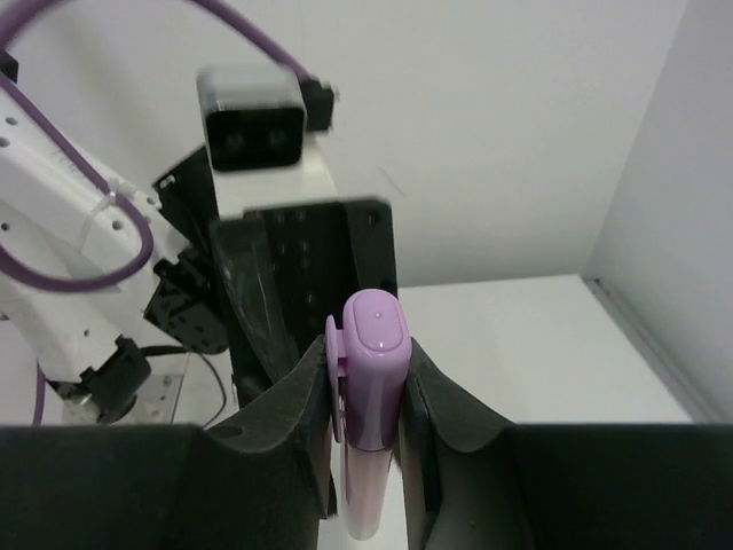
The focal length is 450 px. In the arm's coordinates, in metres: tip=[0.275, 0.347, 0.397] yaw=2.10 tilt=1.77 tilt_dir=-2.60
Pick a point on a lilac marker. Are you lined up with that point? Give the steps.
Lilac marker: pixel (370, 352)
Where the gripper would land if it went straight down: below the picture
Offset right in the picture ~ 0.000 m
Offset up in the picture ~ -0.036 m, after correcting for the viewing angle (in raw pixels, the point is above the landing spot)
Picture right, in the arm's axes = (cos(yaw), sin(yaw)) = (cos(2.10), sin(2.10)) = (-0.505, 0.863)
Picture up, in the arm's axes = (-sin(yaw), cos(yaw)) = (-0.863, -0.505)
Move = offset right * picture right + offset up * picture up = 0.000 * (-0.505, 0.863) + (-0.036) * (-0.863, -0.505) = (0.031, 0.018) m
Target = tip + move = (0.275, 0.347) + (0.031, 0.018) = (0.306, 0.365) m
Length of the move = sqrt(0.031**2 + 0.018**2) = 0.036 m
Lined up (within 0.02 m)? 0.036 >= 0.02, so no
